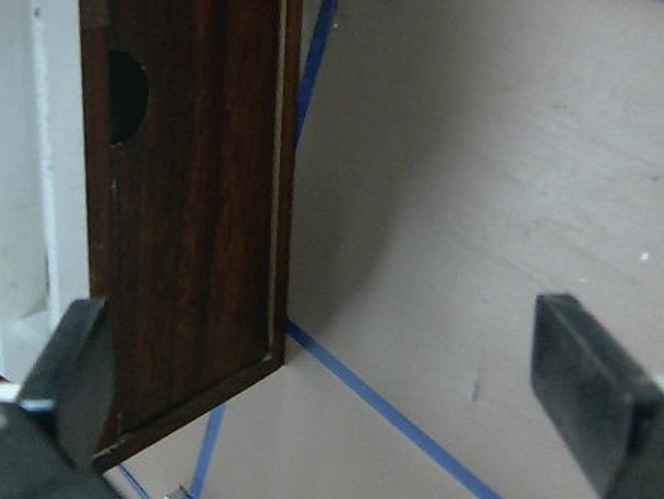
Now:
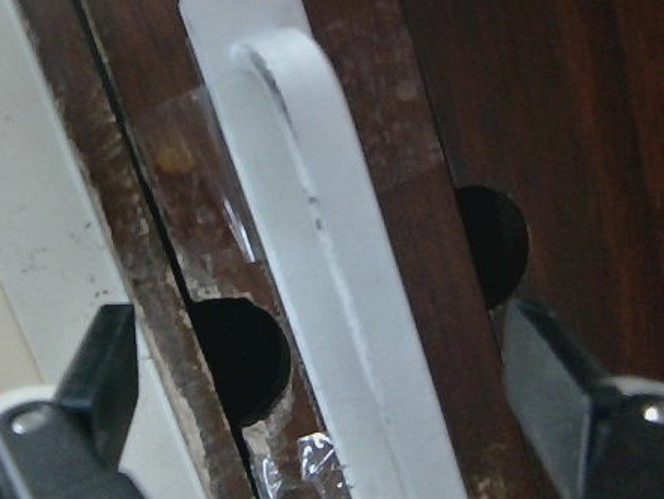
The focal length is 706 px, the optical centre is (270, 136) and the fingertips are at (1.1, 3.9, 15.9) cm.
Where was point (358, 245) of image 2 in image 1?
[62, 35]
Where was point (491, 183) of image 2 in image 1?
[134, 53]
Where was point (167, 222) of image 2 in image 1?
out of view
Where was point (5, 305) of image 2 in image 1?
out of view
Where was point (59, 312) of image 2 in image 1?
out of view
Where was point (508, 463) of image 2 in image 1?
[101, 260]
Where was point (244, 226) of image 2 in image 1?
out of view
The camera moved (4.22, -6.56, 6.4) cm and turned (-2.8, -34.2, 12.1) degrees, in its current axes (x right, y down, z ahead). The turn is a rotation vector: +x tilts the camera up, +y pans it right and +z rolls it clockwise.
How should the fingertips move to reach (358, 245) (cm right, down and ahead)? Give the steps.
In image 1: (62, 35)
Lens distortion: small
Corrected for the turn = (62, 35) rotated by (2.8, 34.2, -12.1) degrees = (472, -1)
Shift in y = -1 − 245 = -246 px
Pixels from centre = -1 − 136 = -137 px
Depth = (focal length × move down − pixels from centre × move ahead) / shift = (706 × (-6.56) − (-137) × 6.4) / (-246) = (-4631.36 − (-876.8)) / (-246) = -3754.56 / (-246) = 15.3 cm
Right of the camera = (x − centre x) × depth / focal length = (358 − 270) × 15.3 / 706 = 1.9 cm
Down from the camera = (y − centre y) × depth / focal length = (245 − 136) × 15.3 / 706 = 2.4 cm
Offset = (right, down, depth) − fingertips = (1.9, 2.4, 15.3) − (1.1, 3.9, 15.9) = (0.8, -1.5, -0.6) cm
Is that point where the fingertips would close? maybe
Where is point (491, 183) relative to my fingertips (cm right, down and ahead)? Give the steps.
In image 1: (134, 53)
Lens distortion: small
Corrected for the turn = (134, 53) rotated by (2.8, 34.2, -12.1) degrees = (551, -4)
Shift in y = -4 − 183 = -187 px
Pixels from centre = -4 − 136 = -140 px
Depth = (focal length × move down − pixels from centre × move ahead) / shift = (706 × (-6.56) − (-140) × 6.4) / (-187) = (-4631.36 − (-896)) / (-187) = -3735.36 / (-187) = 20.0 cm
Right of the camera = (x − centre x) × depth / focal length = (491 − 270) × 20.0 / 706 = 6.3 cm
Down from the camera = (y − centre y) × depth / focal length = (183 − 136) × 20.0 / 706 = 1.3 cm
Offset = (right, down, depth) − fingertips = (6.3, 1.3, 20.0) − (1.1, 3.9, 15.9) = (5.2, -2.6, 4.1) cm
Is that point where the fingertips would close? no
